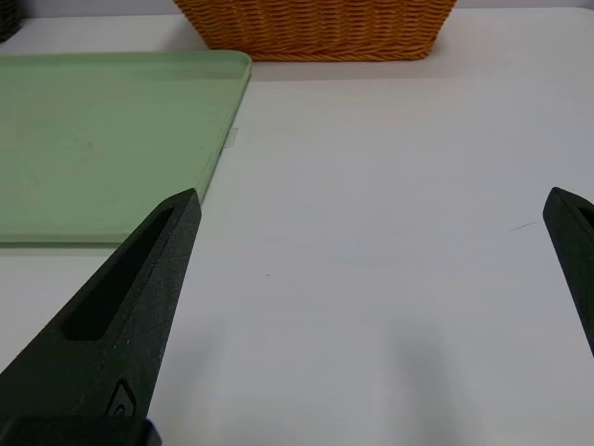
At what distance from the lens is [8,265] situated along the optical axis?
0.269 metres

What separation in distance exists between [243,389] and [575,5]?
606 mm

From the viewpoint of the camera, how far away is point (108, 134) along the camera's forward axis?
37.0 cm

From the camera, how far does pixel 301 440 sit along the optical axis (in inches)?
7.07

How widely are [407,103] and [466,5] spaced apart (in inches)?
10.65

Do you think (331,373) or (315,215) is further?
(315,215)

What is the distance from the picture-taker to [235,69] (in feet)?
1.458

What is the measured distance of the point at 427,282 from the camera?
234mm

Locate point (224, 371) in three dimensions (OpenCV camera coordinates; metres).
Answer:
(-0.032, 0.067, 0.206)

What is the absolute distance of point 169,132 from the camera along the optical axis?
1.192 ft

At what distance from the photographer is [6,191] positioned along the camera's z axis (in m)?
0.321

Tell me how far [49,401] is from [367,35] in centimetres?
42.2

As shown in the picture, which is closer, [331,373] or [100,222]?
[331,373]

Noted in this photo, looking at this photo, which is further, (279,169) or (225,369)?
(279,169)

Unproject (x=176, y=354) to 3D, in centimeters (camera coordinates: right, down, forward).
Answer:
(-5.6, 6.1, 21.6)

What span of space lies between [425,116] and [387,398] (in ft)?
0.807

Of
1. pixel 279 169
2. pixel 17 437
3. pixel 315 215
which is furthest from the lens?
pixel 279 169

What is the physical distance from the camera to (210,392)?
19.9 cm

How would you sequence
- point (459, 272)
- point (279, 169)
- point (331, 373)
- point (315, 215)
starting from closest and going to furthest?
point (331, 373), point (459, 272), point (315, 215), point (279, 169)

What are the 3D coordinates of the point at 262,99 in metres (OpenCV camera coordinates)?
(-0.029, -0.109, 0.401)

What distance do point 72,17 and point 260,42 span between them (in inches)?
12.64

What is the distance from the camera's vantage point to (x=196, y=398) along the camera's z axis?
19.8 cm

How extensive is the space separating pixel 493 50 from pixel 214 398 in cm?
42.8
